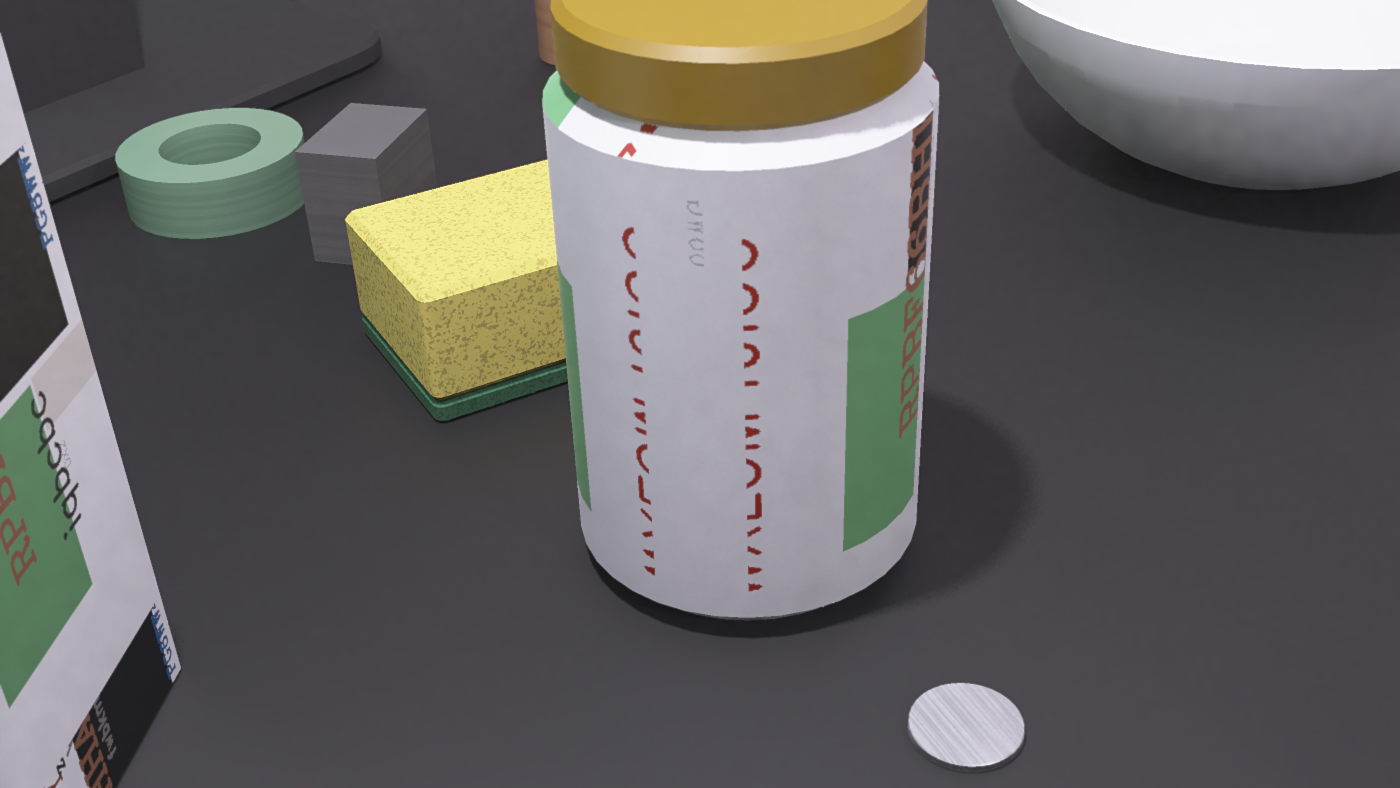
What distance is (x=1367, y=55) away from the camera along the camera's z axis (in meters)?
0.548

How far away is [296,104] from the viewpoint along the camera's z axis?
1.896ft

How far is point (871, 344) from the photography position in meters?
0.296

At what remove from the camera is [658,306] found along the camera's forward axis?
0.287 meters

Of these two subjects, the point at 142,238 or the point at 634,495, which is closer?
the point at 634,495

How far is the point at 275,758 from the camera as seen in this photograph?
302 millimetres

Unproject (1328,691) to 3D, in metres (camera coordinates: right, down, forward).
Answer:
(0.123, 0.058, 0.308)

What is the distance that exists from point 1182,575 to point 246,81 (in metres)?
0.387

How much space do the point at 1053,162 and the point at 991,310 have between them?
0.333ft

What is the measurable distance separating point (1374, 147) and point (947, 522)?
188 mm

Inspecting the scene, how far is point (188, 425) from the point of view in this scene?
1.313 feet

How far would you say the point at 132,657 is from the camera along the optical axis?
301 mm

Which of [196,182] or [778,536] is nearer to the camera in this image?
[778,536]

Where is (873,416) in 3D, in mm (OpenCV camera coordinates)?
(34, 4, 306)

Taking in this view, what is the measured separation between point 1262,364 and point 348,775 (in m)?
0.253

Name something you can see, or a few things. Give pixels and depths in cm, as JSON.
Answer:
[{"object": "coin", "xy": [966, 727], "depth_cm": 30.0}, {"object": "block", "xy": [361, 169], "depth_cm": 45.1}]

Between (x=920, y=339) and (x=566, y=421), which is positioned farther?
(x=566, y=421)

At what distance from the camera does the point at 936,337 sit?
16.72 inches
